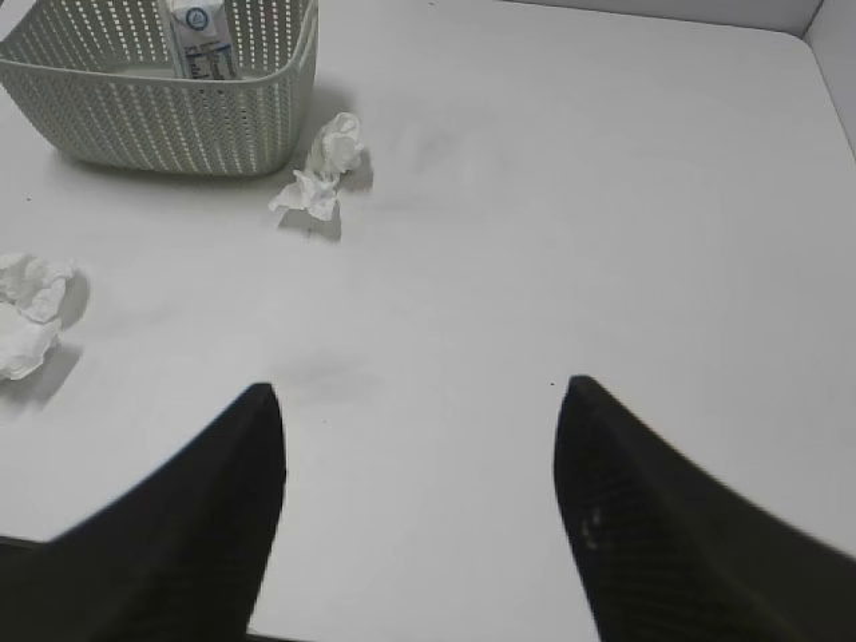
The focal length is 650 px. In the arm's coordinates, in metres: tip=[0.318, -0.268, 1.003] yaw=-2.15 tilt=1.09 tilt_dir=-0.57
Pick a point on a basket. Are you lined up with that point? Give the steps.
Basket: at (162, 114)
Going straight down, the gripper lands: below the image
Error right in the image ~ -0.163 m
Error up in the image ~ 0.296 m
Image right, in the arm's axes = (cos(yaw), sin(yaw)) = (cos(-2.15), sin(-2.15)) = (-0.547, -0.837)
Image up, in the arm's axes = (-sin(yaw), cos(yaw)) = (0.837, -0.547)
Move = error right * image right + error up * image up = -0.163 * (-0.547, -0.837) + 0.296 * (0.837, -0.547) = (0.337, -0.025) m
Target = tip + move = (0.318, -0.268) + (0.337, -0.025) = (0.655, -0.293) m
Length of the move = sqrt(0.337**2 + (-0.025)**2) = 0.338 m
Lined up (within 0.02 m)? 0.338 >= 0.02, so no
